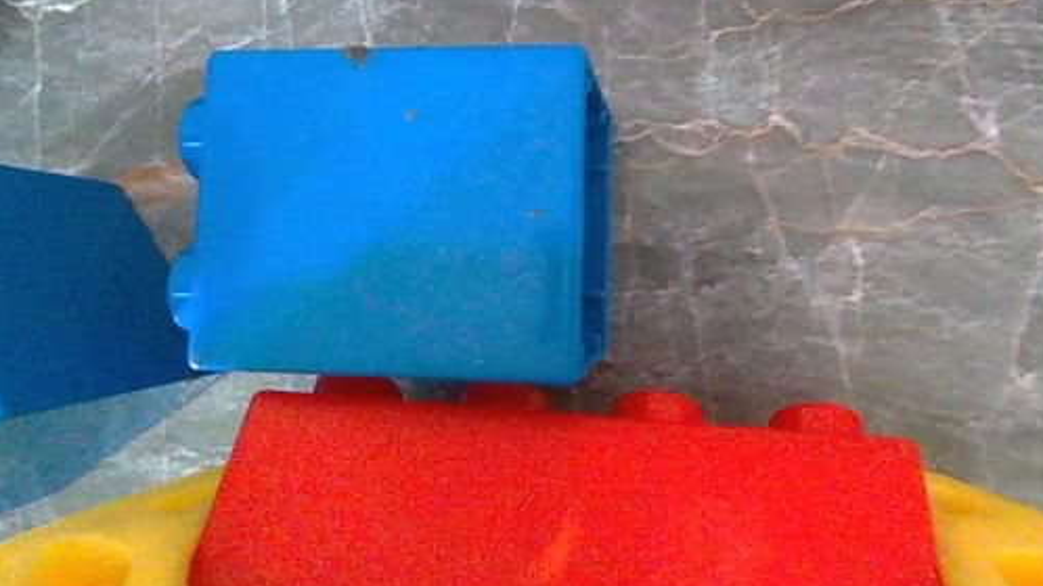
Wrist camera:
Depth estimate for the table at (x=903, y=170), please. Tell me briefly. Estimated at 102 mm.
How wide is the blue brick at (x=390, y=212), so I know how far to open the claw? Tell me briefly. 42 mm
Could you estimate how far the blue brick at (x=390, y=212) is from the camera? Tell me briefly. Roughly 77 mm.
